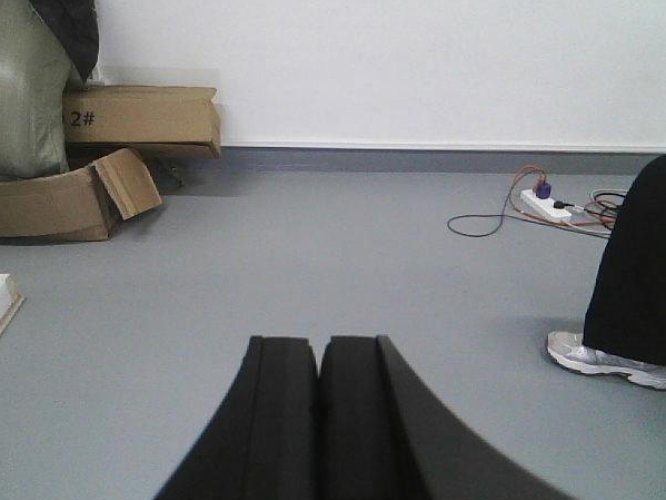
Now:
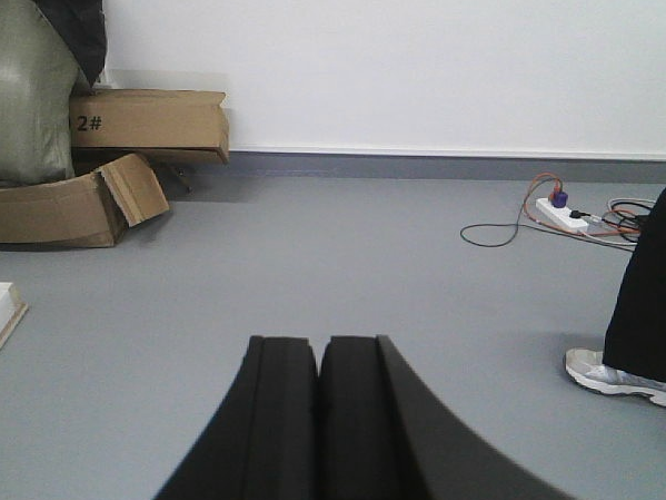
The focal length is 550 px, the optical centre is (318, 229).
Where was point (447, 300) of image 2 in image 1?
[434, 287]
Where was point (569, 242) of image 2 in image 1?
[553, 231]
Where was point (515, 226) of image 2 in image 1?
[500, 217]
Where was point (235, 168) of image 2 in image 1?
[227, 163]
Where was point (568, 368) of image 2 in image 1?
[550, 349]
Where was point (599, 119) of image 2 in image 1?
[582, 112]
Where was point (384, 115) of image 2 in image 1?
[372, 109]
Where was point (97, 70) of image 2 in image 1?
[89, 66]
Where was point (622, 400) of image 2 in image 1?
[601, 379]
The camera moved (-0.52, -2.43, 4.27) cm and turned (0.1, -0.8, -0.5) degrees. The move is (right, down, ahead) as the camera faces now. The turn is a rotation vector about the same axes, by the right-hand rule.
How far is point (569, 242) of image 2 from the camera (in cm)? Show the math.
Same point in image 1: (553, 231)
Lens distortion: small
With the camera's turn undone = (553, 231) rotated by (-0.1, 0.8, 0.5) degrees = (562, 234)
Parallax in y = 234 - 242 = -8 px, too small to triangulate
Depth ≈ 190.5 cm
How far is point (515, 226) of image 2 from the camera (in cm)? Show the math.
Same point in image 1: (500, 217)
Lens distortion: small
With the camera's turn undone = (500, 217) rotated by (-0.1, 0.8, 0.5) degrees = (509, 220)
Parallax in x = 509 - 515 = -6 px, too small to triangulate
Depth ≈ 198.6 cm
